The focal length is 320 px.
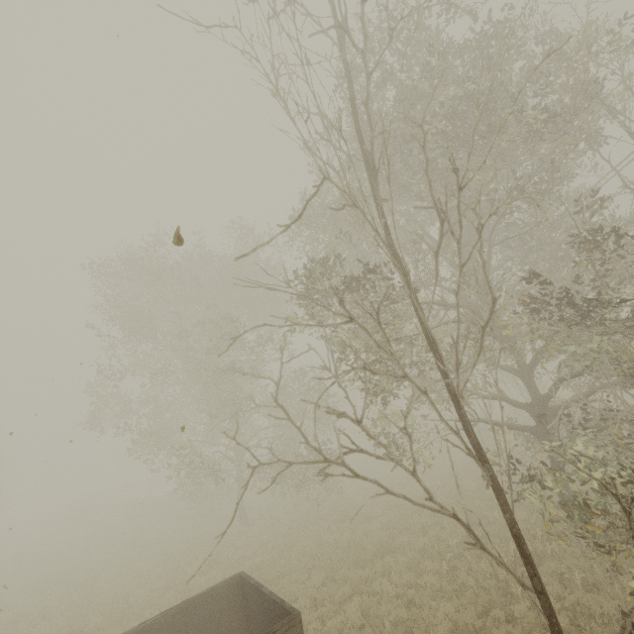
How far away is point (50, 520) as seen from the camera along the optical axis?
105 feet

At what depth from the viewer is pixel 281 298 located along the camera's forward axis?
21.2m

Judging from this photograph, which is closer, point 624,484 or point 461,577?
point 624,484

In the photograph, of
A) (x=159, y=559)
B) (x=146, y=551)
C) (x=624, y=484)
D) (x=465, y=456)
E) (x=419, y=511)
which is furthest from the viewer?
(x=465, y=456)

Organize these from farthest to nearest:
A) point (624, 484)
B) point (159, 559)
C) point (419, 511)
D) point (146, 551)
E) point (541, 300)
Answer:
point (146, 551) → point (159, 559) → point (419, 511) → point (541, 300) → point (624, 484)

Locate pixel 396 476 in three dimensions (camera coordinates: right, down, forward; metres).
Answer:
(5.31, 10.65, 21.09)

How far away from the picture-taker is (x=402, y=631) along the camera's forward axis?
7.52m

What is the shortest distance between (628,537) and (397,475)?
53.4ft

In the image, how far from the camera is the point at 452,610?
749 cm

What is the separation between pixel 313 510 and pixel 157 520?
15819mm

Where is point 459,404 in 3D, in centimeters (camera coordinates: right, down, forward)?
(222, 137, 496)

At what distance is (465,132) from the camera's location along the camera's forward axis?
8.36 meters

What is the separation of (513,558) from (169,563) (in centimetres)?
1591

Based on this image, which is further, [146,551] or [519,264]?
[146,551]

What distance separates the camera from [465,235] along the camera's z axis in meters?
13.4

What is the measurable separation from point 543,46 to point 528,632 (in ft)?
50.2

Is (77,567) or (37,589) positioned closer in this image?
(37,589)

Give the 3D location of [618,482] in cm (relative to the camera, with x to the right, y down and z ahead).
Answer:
(565, 311, 593)

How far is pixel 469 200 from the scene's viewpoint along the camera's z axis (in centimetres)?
1184

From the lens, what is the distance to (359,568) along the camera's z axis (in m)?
10.9

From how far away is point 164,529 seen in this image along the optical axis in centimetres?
2203

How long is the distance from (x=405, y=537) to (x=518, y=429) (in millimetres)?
5714

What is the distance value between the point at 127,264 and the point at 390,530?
1794cm
